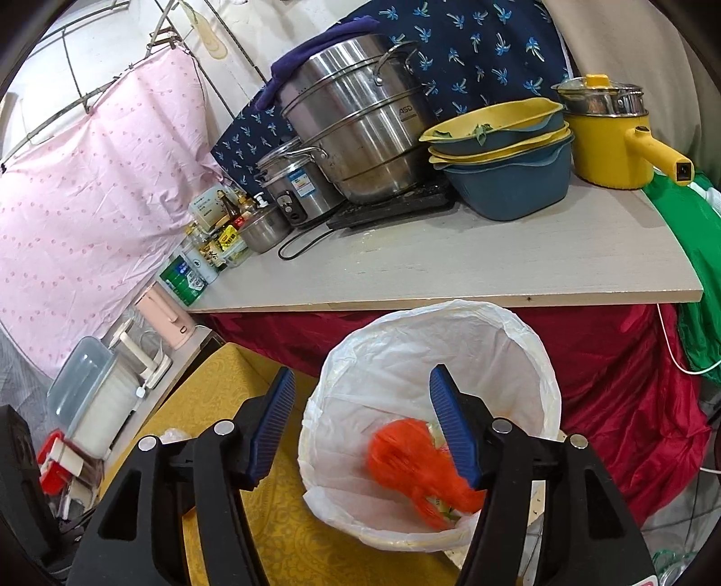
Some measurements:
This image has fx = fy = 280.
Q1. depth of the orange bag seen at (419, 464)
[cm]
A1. 28.4 cm

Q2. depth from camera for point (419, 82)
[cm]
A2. 40.2 cm

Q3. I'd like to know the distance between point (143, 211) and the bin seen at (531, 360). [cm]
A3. 134.5 cm

